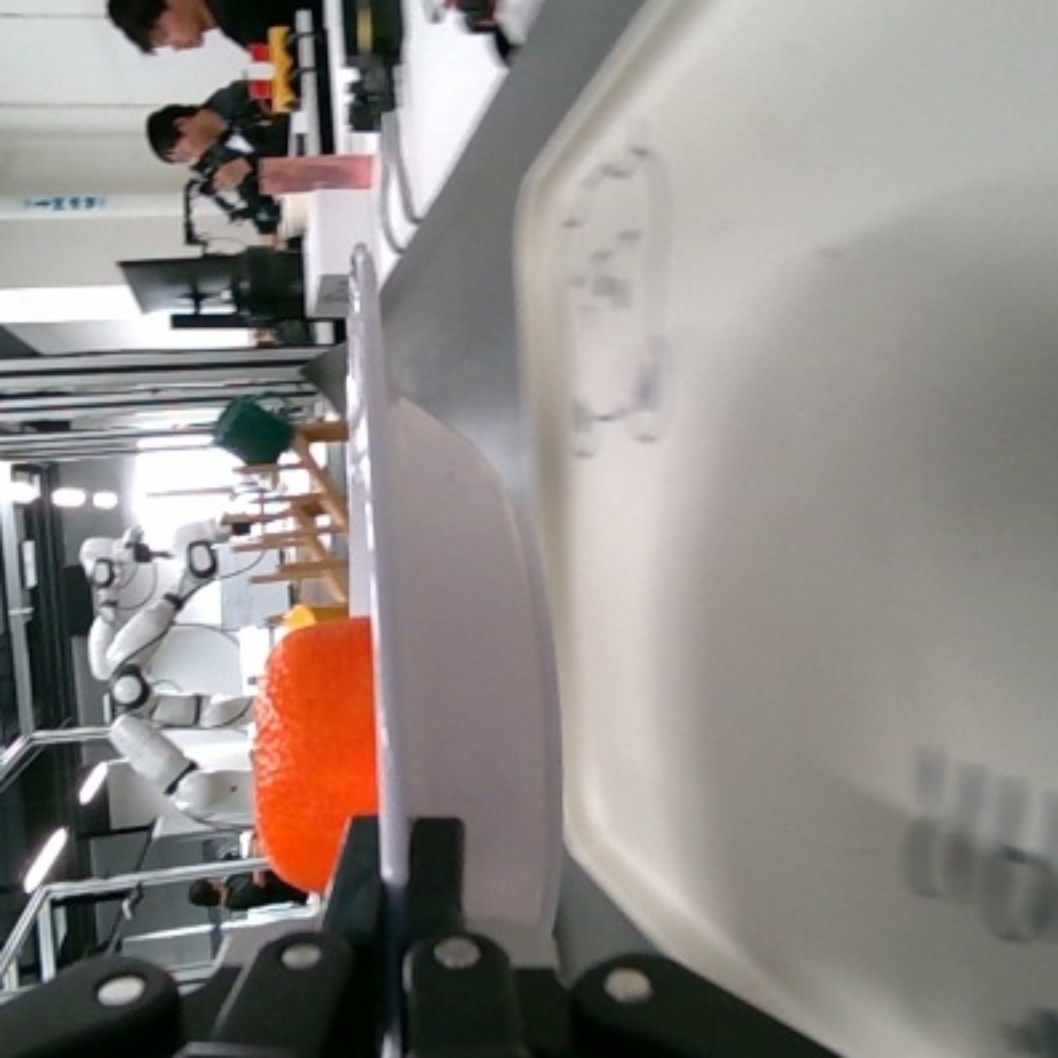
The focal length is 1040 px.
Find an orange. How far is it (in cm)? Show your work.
Position in the image: (313, 758)
Opposite edges: (311, 626), (318, 892)
Size in the image = sqrt((318 - 311)**2 + (892 - 626)**2) = 266 px
Physical size ~ 5.3 cm
Distance from the camera = focal length * physical size / size in the image = 1040 * 5.3 / 266 = 20.7 cm
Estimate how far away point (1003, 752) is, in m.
0.167
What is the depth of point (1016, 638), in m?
0.163
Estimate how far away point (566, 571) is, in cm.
40.3
